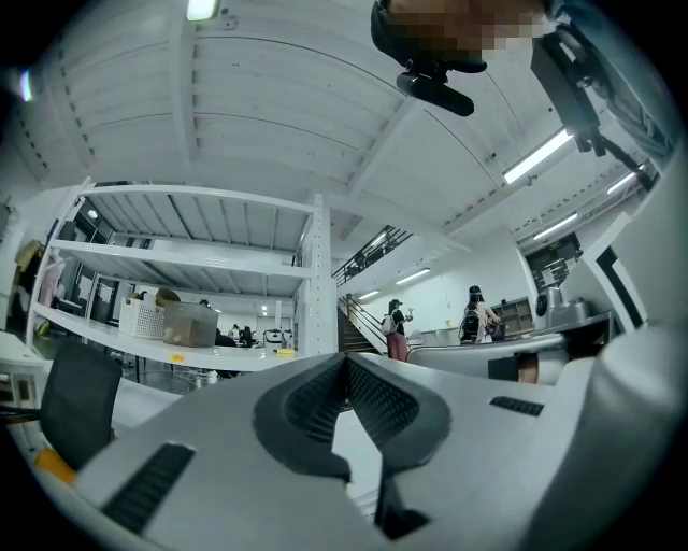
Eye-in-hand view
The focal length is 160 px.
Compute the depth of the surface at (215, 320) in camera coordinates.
0.88 meters.
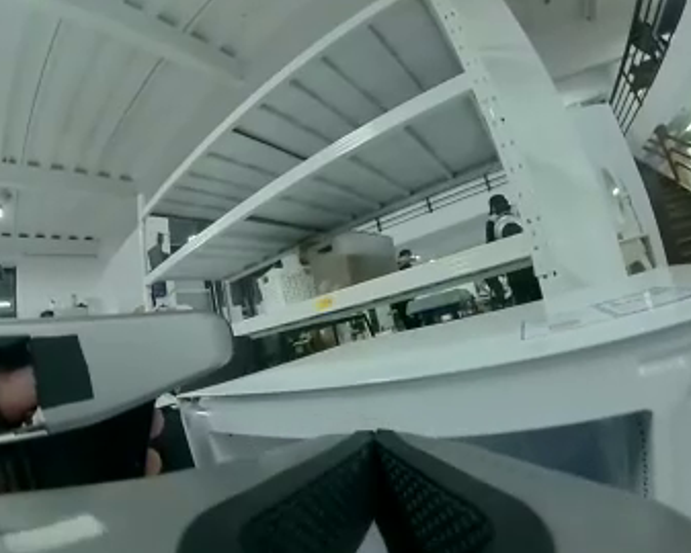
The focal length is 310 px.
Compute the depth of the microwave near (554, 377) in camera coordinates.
0.10 meters.
